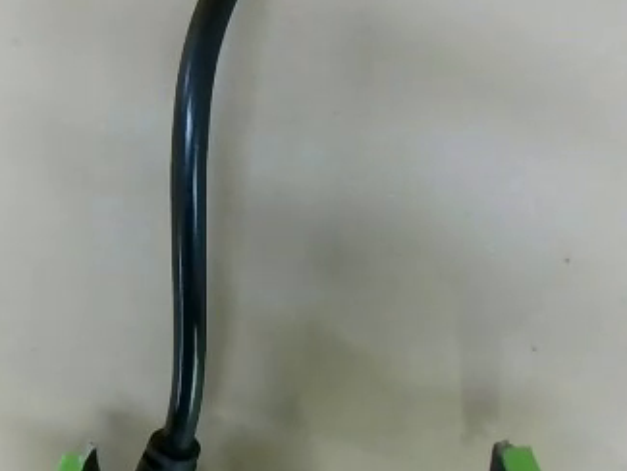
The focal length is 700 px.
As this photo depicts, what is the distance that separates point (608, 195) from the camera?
0.505 feet

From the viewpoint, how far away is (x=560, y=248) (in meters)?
0.156

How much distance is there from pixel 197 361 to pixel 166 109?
5.7 cm

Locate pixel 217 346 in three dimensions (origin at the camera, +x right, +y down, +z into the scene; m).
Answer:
(-0.022, 0.026, 0.160)

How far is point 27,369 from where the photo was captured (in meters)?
0.162

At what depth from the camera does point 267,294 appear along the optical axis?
15.8 cm

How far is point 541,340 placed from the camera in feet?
0.522

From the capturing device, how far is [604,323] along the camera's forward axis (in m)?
0.158

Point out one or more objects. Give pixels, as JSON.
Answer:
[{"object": "cable", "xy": [188, 182]}]

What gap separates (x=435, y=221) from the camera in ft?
0.510

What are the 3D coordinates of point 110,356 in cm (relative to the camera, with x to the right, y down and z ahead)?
(-4.9, 2.9, 16.1)

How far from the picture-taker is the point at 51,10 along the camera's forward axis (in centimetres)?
14.9

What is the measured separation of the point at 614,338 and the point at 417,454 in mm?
56

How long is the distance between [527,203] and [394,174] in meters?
0.031

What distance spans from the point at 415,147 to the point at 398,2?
33mm
